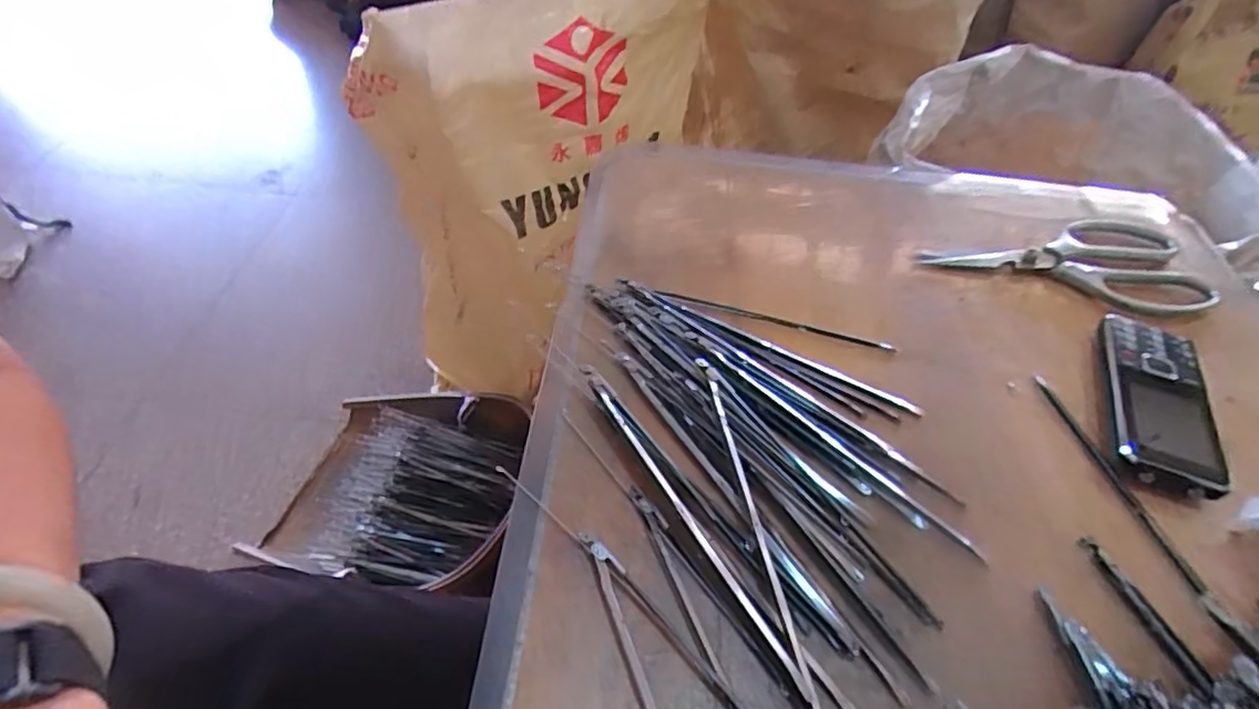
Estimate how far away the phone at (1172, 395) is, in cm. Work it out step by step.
Opposite edges: (1134, 320), (1182, 493)
Physical size parallel to the image plane ≈ 10.3 cm
Size in the image = √((1182 − 1134)² + (493 − 320)²) = 180 px
Focal length ≈ 660 px
Distance = focal length × physical size / size in the image = 660 × 10.3 / 180 = 37.8 cm
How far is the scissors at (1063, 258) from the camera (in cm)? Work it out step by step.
Opposite edges: (922, 252), (1199, 313)
Physical size parallel to the image plane ≈ 20.0 cm
Size in the image = √((1199 − 922)² + (313 − 252)²) = 284 px
Distance = focal length × physical size / size in the image = 660 × 20.0 / 284 = 46.5 cm
